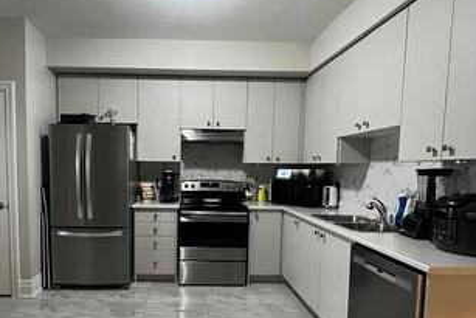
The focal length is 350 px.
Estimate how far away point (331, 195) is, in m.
3.846
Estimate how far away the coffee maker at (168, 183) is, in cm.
428.9
